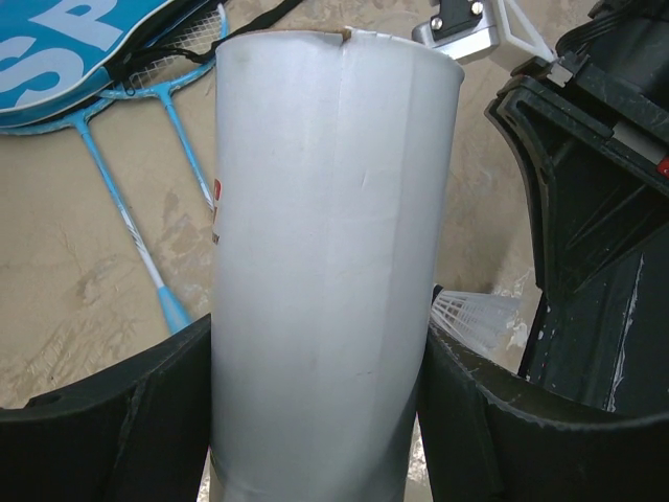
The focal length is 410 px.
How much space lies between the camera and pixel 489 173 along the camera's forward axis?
390 millimetres

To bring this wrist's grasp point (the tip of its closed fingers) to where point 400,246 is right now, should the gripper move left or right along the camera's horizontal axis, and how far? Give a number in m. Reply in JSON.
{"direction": "right", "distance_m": 0.022}

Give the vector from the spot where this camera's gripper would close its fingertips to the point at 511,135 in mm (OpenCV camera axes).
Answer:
(106, -92, 83)

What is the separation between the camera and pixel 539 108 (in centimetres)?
18.8

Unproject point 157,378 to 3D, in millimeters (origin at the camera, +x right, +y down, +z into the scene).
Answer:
(-39, 26, 86)

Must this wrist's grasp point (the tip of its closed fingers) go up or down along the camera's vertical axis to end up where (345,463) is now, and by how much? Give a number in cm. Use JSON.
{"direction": "down", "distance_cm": 2.6}

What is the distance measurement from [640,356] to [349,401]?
1.070 ft

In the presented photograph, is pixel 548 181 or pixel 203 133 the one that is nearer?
pixel 548 181

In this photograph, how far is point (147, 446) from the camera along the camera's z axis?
0.267ft

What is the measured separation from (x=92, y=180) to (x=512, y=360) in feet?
1.319

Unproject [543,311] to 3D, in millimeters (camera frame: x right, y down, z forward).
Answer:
(168, 47, 337)

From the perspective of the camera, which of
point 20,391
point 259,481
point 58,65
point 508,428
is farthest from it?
point 58,65

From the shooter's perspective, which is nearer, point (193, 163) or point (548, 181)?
point (548, 181)

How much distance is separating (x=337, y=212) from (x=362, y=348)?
31 millimetres

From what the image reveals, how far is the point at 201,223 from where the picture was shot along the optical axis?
1.187ft

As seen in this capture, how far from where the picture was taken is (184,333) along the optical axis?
0.117 metres

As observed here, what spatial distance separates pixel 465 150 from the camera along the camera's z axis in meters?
0.399

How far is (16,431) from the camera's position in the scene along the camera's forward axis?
4.8 cm

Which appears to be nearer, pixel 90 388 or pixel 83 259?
pixel 90 388

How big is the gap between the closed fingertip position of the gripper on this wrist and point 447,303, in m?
0.212

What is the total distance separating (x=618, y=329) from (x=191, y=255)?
1.174ft

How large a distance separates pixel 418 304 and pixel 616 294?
0.318 meters

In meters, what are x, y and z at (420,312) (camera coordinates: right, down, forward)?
(0.020, 0.015, 0.103)

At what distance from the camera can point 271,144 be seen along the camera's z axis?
0.085 meters

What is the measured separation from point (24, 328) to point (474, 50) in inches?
14.88

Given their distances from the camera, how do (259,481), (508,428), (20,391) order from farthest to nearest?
(20,391) > (259,481) > (508,428)

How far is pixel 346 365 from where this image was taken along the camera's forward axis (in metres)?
0.092
